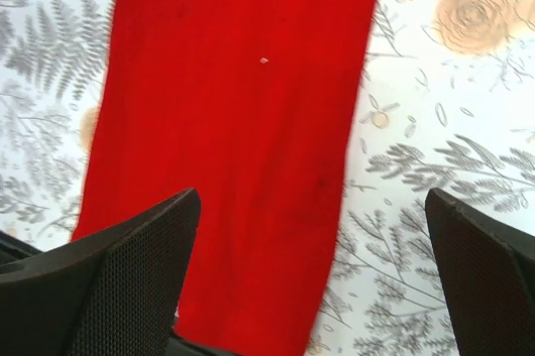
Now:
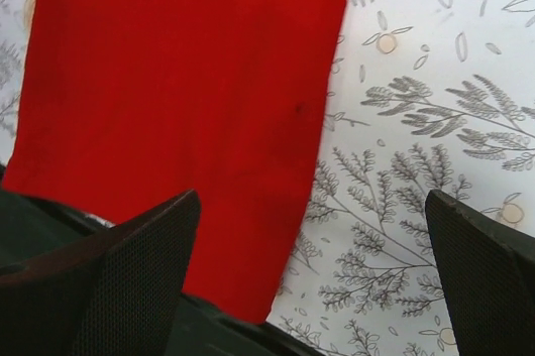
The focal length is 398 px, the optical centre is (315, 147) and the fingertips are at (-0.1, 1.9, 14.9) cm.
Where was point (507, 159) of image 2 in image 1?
[497, 202]
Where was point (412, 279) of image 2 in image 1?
[435, 322]
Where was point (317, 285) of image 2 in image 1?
[351, 339]
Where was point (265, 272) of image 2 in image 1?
[296, 326]
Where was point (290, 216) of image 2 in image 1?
[319, 276]
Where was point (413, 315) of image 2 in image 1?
out of view
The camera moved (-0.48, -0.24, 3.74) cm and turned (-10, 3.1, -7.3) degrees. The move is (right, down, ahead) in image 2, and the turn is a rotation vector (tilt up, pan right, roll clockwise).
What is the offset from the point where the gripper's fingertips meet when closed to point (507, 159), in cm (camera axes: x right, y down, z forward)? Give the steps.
Match in image 1: (497, 202)
Lens distortion: small
Without the rotation = (497, 202) rotated by (10, -3.1, 7.3) degrees = (466, 152)
Disparity in x = 466 - 507 = -41 px
Pixels from centre = 466 - 315 = 151 px
Depth = (focal length * move right - pixels from centre * move ahead) / disparity = (398 * (-0.48) - 151 * 3.74) / (-41) = (-191.04 - 564.74) / (-41) = -755.78 / (-41) = 18.4 cm
Right of the camera = (x - centre x) * depth / focal length = (507 - 315) * 18.4 / 398 = 8.9 cm
Down from the camera = (y - centre y) * depth / focal length = (159 - 147) * 18.4 / 398 = 0.6 cm
From the fingertips = (right, down, depth) - fingertips = (8.9, 0.6, 18.4) - (-0.1, 1.9, 14.9) = (9.0, -1.3, 3.5) cm
Is that point where the fingertips would close? no
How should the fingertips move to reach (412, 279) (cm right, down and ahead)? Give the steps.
Match in image 1: (435, 322)
Lens distortion: small
Without the rotation = (435, 322) rotated by (10, -3.1, 7.3) degrees = (388, 254)
Disparity in y = 254 - 279 = -25 px
Pixels from centre = 254 - 147 = 107 px
Depth = (focal length * move down - pixels from centre * move ahead) / disparity = (398 * (-0.24) - 107 * 3.74) / (-25) = (-95.52 - 400.18) / (-25) = -495.7 / (-25) = 19.8 cm
Right of the camera = (x - centre x) * depth / focal length = (412 - 315) * 19.8 / 398 = 4.8 cm
Down from the camera = (y - centre y) * depth / focal length = (279 - 147) * 19.8 / 398 = 6.6 cm
From the fingertips = (right, down, depth) - fingertips = (4.8, 6.6, 19.8) - (-0.1, 1.9, 14.9) = (4.9, 4.7, 4.9) cm
Is that point where the fingertips would close? no
